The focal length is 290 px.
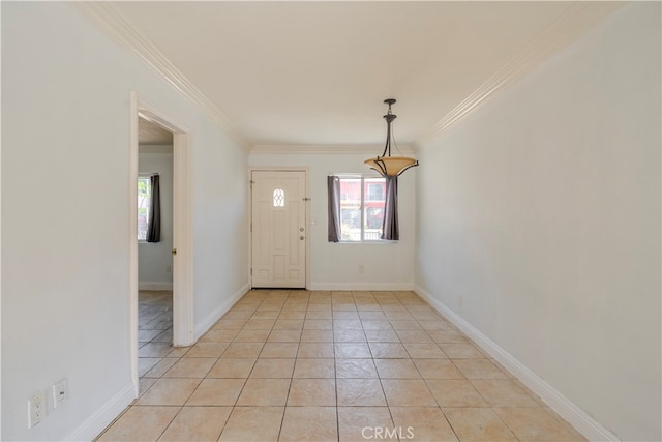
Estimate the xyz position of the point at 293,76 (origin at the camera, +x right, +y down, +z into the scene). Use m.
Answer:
(-0.30, -1.16, 2.34)

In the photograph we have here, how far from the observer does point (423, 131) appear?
393 centimetres

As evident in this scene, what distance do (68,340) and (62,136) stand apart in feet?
3.28

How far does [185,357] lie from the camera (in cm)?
255

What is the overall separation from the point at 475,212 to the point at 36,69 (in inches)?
126

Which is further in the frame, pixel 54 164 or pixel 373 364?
pixel 373 364

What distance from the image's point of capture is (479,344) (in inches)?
109

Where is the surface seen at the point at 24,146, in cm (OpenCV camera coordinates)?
(-129, -31, 123)

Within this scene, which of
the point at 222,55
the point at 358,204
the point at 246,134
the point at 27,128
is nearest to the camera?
the point at 27,128

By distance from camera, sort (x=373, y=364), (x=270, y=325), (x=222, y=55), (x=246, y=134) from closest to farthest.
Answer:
(x=222, y=55), (x=373, y=364), (x=270, y=325), (x=246, y=134)

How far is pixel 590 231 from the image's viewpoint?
5.29 feet

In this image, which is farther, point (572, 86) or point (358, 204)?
point (358, 204)

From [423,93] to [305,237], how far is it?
2885mm

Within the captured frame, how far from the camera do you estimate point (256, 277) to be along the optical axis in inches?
192

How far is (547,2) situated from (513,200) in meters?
1.27

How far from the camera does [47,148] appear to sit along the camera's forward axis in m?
1.33

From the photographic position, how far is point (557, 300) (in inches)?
72.9

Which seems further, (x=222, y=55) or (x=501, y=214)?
(x=501, y=214)

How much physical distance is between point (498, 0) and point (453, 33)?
30 centimetres

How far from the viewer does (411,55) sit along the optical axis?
2057 millimetres

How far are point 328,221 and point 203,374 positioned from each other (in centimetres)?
295

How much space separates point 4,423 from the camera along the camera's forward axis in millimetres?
1158

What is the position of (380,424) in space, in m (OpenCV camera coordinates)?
(0.29, 1.21, 1.73)
